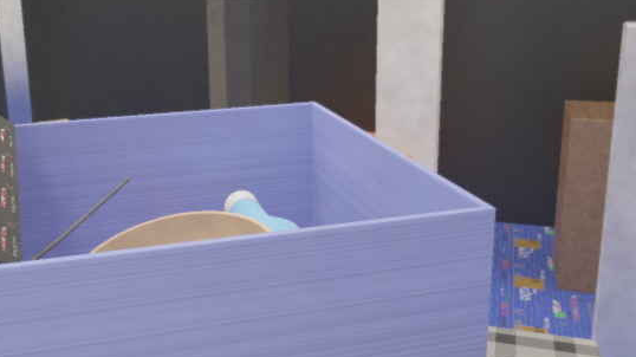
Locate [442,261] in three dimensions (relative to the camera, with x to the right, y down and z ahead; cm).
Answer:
(6.8, 4.5, 41.5)

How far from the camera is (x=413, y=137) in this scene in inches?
91.87

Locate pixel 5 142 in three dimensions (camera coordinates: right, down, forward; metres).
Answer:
(-0.222, -0.025, 0.509)

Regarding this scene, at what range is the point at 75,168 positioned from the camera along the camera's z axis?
62.4 cm

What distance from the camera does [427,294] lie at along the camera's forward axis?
0.42 meters

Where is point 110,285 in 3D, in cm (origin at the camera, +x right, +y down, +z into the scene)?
(-10.0, 5.2, 35.5)

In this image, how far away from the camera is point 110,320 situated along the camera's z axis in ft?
1.18

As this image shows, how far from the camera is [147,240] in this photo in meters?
0.52

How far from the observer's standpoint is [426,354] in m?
0.43

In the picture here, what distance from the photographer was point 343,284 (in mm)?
398

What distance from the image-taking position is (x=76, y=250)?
2.118ft

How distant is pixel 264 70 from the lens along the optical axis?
2.32 m
